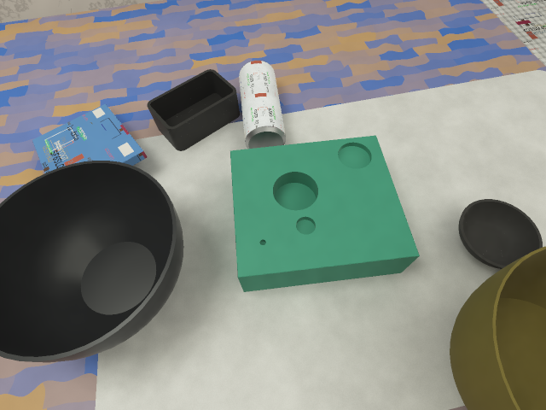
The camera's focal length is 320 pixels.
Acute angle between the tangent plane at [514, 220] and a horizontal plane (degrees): 61
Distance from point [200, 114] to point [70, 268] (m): 0.235
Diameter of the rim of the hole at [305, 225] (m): 0.020
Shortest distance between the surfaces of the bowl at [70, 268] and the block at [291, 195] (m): 0.049
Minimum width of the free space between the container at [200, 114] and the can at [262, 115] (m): 0.005
